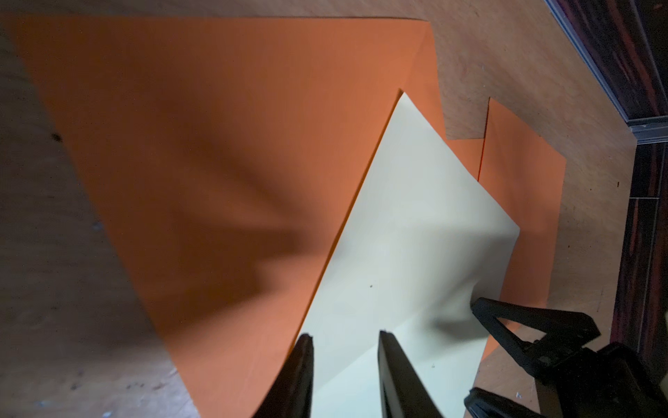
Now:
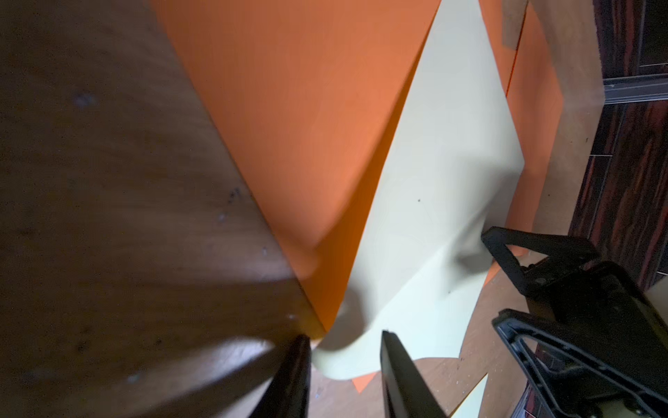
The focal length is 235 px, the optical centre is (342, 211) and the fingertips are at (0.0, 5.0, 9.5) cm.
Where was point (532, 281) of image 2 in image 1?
[536, 359]
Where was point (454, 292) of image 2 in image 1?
[441, 360]
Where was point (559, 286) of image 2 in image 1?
[566, 369]
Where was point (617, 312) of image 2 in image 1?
[615, 405]
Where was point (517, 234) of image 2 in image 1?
[506, 307]
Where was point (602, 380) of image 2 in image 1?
out of view
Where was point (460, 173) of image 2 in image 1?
[430, 245]
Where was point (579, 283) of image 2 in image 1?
[587, 366]
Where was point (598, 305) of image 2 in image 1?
[599, 394]
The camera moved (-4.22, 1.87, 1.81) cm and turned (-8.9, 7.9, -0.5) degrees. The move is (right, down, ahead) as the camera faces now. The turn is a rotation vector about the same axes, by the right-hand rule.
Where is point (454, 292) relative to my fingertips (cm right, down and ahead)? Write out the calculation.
In image 1: (441, 360)
Lens distortion: small
Corrected for the turn = (441, 360) rotated by (8.9, -7.9, 0.5) degrees = (398, 309)
Shift in x = 398 − 454 = -56 px
Pixels from centre = 398 − 342 = 56 px
Depth = (focal length × move right − pixels from centre × move ahead) / shift = (235 × (-4.22) − 56 × 1.81) / (-56) = (-991.7 − 101.36) / (-56) = -1093.06 / (-56) = 19.5 cm
Right of the camera ≈ 9.3 cm
Down from the camera ≈ 6.2 cm
From the fingertips = (right, down, depth) − fingertips = (9.3, 6.2, 19.5) − (0.0, 5.0, 9.5) = (9.3, 1.2, 10.0) cm
Between the fingers? no
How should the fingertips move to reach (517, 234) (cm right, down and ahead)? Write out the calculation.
In image 1: (506, 307)
Lens distortion: small
Corrected for the turn = (506, 307) rotated by (8.9, -7.9, 0.5) degrees = (455, 262)
Shift in x = 455 − 517 = -62 px
Pixels from centre = 455 − 342 = 113 px
Depth = (focal length × move right − pixels from centre × move ahead) / shift = (235 × (-4.22) − 113 × 1.81) / (-62) = (-991.7 − 204.53) / (-62) = -1196.23 / (-62) = 19.3 cm
Right of the camera ≈ 14.4 cm
Down from the camera ≈ 1.7 cm
From the fingertips = (right, down, depth) − fingertips = (14.4, 1.7, 19.3) − (0.0, 5.0, 9.5) = (14.4, -3.3, 9.8) cm
Between the fingers? no
